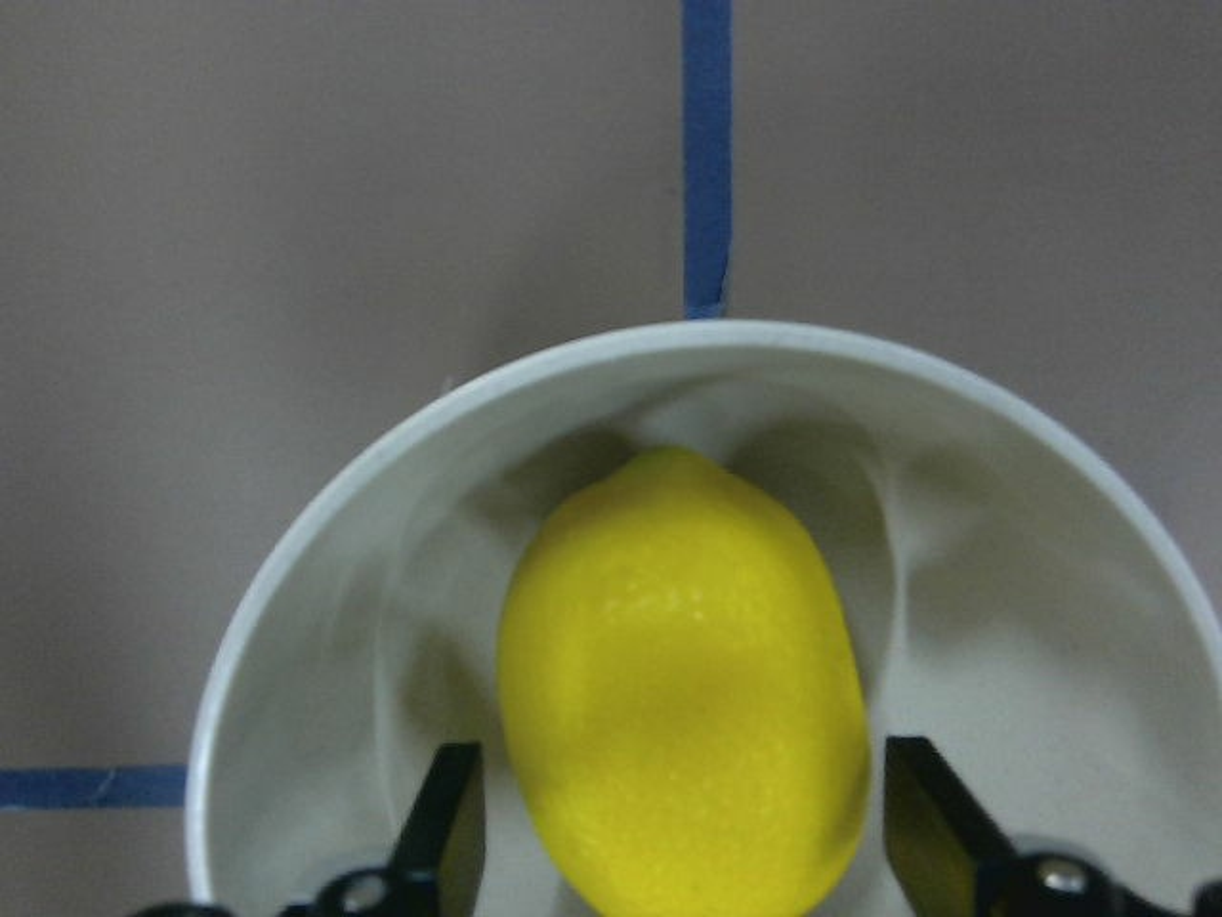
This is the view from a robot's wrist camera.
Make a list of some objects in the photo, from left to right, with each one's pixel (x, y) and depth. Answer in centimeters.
yellow lemon: [680, 696], 13.7 cm
white bowl: [1012, 604], 18.8 cm

